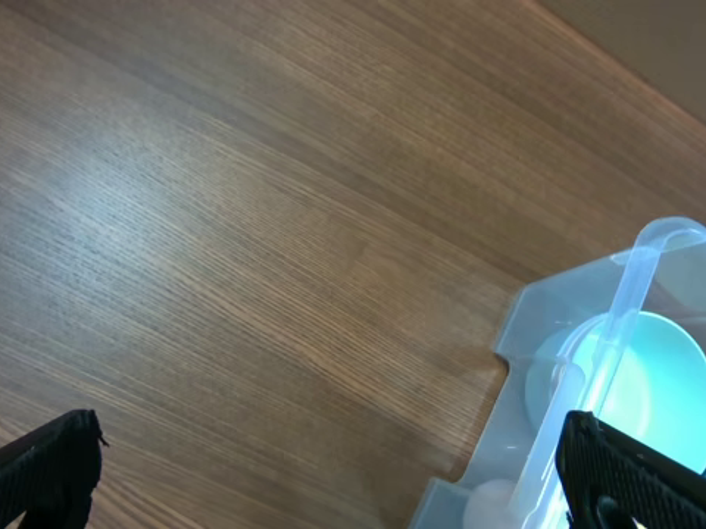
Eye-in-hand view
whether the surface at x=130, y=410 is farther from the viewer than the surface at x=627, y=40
no
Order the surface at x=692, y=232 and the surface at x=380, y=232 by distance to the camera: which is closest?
the surface at x=692, y=232
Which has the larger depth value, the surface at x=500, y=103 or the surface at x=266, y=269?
the surface at x=500, y=103
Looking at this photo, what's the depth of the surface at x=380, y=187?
about 36.8 cm
